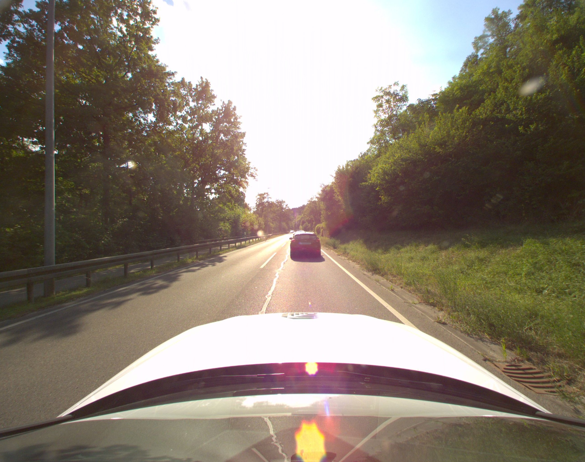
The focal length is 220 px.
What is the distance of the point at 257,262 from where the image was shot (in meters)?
10.5

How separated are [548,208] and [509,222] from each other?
1047 millimetres

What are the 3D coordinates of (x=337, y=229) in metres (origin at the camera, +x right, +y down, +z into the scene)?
(5.32, -0.05, 28.65)

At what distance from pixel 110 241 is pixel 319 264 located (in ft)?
33.9

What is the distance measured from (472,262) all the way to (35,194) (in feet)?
55.3

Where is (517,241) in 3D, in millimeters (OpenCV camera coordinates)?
(5887, 298, 5825)

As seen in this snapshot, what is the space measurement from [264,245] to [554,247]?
67.7ft

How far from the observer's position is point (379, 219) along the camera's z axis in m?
17.0

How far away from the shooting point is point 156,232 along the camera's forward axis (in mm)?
15001

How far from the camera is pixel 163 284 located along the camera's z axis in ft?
21.2

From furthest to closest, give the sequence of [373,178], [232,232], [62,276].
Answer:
[232,232] > [373,178] > [62,276]

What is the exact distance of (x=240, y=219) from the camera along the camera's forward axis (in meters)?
33.3

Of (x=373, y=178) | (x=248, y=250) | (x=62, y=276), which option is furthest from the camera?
(x=248, y=250)

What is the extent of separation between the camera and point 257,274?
766 centimetres

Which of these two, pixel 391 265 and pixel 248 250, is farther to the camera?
pixel 248 250

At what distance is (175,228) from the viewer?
16482mm

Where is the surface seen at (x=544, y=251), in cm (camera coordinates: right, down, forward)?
(569, 49, 502)

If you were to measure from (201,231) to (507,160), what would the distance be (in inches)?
894

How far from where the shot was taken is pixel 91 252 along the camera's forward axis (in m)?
9.88

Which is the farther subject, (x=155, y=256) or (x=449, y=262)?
(x=155, y=256)

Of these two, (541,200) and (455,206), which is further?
(455,206)

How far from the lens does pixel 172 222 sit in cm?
1659

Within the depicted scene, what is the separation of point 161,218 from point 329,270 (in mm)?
12440
